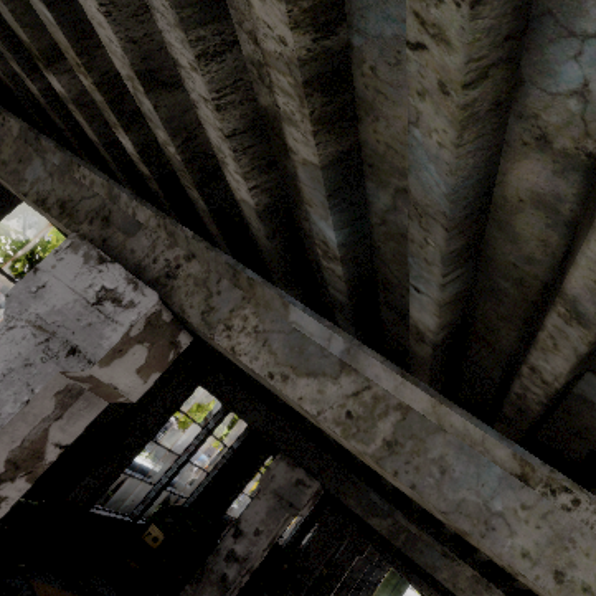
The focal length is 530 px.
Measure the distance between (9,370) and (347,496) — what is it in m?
6.21

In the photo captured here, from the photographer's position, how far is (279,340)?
2.78m

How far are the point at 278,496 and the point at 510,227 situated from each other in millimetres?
7334

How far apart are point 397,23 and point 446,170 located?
0.40 m

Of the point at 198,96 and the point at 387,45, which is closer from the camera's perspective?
the point at 387,45

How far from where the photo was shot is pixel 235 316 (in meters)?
2.92

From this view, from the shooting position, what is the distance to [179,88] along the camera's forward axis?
2495mm

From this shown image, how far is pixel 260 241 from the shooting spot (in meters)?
2.97

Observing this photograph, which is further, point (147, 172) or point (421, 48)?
point (147, 172)

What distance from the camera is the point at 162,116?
101 inches

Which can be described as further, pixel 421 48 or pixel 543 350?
pixel 543 350

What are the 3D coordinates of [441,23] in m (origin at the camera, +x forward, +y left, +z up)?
(1.08, -0.30, 0.57)

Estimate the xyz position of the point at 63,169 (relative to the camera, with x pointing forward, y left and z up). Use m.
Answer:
(3.68, 1.58, 0.88)

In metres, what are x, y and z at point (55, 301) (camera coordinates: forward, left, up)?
(3.11, 1.39, -0.02)

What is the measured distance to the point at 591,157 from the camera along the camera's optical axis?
50.3 inches

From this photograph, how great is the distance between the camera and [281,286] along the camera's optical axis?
3.37 metres

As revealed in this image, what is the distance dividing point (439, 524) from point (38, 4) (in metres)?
8.00

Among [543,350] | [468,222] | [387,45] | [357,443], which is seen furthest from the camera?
[357,443]

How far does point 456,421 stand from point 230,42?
70.8 inches

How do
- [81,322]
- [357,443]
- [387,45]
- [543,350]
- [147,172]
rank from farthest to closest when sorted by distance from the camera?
[147,172]
[81,322]
[357,443]
[543,350]
[387,45]

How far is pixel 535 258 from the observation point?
172 cm

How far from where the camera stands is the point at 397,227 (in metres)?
2.18

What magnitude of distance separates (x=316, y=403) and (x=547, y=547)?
46.2 inches
